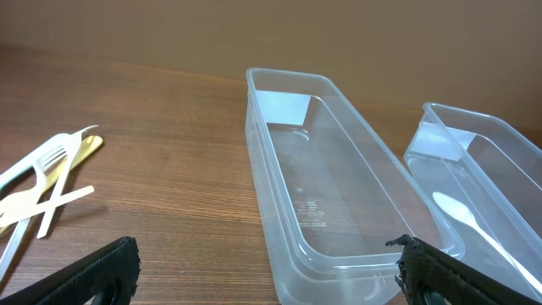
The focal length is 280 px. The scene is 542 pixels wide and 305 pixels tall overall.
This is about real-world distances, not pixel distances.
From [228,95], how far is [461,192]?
42.8 cm

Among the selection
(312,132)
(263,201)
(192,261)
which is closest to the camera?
(192,261)

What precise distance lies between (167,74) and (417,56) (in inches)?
20.63

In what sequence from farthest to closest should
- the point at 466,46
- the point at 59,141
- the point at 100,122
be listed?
the point at 466,46 → the point at 100,122 → the point at 59,141

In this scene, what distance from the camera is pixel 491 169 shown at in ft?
1.373

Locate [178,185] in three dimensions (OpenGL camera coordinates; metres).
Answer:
(-0.110, -0.039, -0.325)

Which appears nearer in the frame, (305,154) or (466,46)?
(305,154)

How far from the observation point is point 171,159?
14.15 inches

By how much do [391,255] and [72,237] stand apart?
27.5 centimetres

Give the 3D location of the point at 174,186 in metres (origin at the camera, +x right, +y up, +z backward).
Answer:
(-0.114, -0.039, -0.322)

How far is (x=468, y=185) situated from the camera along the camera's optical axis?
0.390 m

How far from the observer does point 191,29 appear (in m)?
0.538

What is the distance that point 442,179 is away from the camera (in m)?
0.425

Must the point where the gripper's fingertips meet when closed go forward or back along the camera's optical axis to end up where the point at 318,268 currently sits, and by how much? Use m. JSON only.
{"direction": "forward", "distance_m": 0.082}

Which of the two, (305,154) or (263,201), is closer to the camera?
(263,201)

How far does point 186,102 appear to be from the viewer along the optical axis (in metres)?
0.485

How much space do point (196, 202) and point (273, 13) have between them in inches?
15.58

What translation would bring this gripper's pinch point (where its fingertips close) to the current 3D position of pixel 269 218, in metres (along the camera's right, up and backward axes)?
(-0.001, -0.030, -0.175)

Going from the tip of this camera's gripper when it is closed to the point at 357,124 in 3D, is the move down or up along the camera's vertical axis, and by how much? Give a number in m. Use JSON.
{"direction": "up", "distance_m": 0.069}

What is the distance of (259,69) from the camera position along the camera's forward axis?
15.62 inches

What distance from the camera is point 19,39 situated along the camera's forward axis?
54.0cm

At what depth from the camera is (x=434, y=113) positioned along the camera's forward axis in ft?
1.374

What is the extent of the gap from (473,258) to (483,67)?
1.556 ft

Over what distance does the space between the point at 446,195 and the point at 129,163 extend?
43.7cm

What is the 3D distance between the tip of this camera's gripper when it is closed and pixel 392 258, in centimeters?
13.6

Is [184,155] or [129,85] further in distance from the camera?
[129,85]

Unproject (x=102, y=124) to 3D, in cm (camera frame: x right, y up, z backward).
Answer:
(-24.2, 4.2, -39.3)
